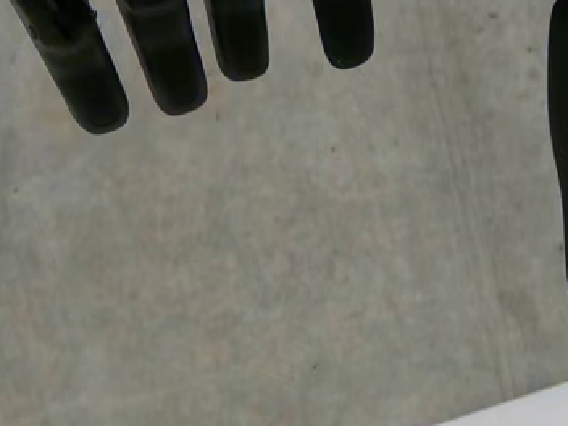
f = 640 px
the point at (x=349, y=370) distance to camera = 66.5 cm.
sensor-to-point at (x=407, y=47) distance = 68.5 cm.
the point at (x=134, y=265) distance to camera = 64.4 cm.
the point at (x=233, y=89) depth estimate = 66.2 cm.
the point at (x=425, y=179) → the point at (x=212, y=292) length = 25.7 cm.
estimated 3D distance, the point at (x=505, y=115) to the point at (x=134, y=265) = 43.1 cm.
